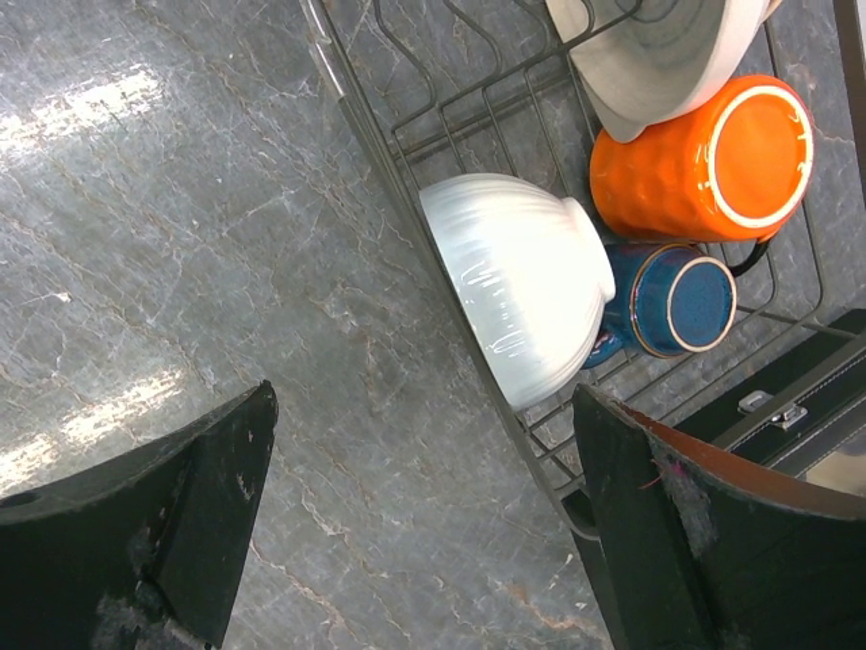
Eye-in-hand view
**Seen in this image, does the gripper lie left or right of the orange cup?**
left

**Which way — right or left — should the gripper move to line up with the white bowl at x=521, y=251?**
right

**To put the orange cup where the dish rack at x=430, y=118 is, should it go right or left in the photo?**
left

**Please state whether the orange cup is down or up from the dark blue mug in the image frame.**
up

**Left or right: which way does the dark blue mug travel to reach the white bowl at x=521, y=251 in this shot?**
left

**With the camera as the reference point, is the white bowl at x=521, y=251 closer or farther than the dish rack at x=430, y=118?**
closer

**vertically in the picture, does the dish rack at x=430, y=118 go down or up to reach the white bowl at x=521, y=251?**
down

